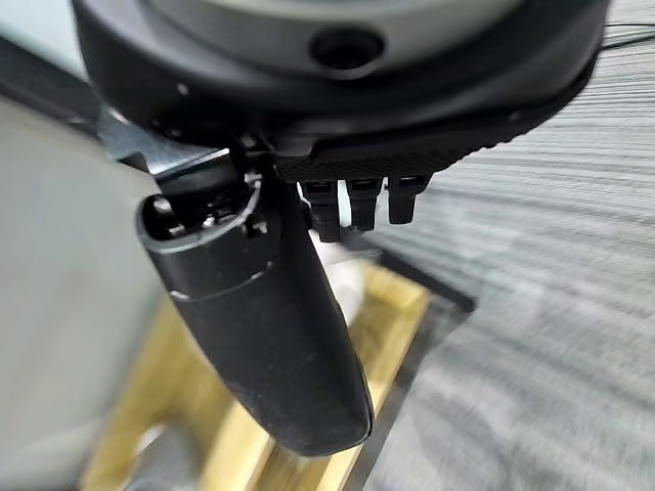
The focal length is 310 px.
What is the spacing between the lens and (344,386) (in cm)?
8.6

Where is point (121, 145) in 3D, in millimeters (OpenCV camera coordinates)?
(-37, -20, 56)

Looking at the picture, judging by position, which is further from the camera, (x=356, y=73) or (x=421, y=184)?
(x=421, y=184)

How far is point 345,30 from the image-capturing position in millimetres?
40

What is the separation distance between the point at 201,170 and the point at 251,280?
2.3 cm

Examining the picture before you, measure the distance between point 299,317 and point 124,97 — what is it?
51mm

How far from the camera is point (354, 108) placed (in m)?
0.049

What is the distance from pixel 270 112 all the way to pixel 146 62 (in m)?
0.017

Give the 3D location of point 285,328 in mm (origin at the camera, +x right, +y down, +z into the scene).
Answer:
(-10, 17, 70)

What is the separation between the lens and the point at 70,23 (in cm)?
30.7

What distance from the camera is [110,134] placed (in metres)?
0.055

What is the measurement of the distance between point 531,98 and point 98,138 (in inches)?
15.86

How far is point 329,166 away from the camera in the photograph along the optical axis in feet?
0.220

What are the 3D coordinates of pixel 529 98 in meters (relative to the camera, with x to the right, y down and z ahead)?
(0.031, -0.024, 0.048)

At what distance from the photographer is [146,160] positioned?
0.186 feet

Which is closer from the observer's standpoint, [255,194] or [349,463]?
[255,194]

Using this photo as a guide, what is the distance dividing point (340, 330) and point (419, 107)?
5.6 cm

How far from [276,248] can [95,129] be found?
371 millimetres

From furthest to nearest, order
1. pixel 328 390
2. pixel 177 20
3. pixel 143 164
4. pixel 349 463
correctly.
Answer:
1. pixel 349 463
2. pixel 328 390
3. pixel 143 164
4. pixel 177 20

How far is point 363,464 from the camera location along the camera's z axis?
551mm

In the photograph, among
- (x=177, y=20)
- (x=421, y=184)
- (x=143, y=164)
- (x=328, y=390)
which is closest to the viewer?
(x=177, y=20)

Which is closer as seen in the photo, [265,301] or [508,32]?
[508,32]

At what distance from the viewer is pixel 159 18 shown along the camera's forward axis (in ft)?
0.123
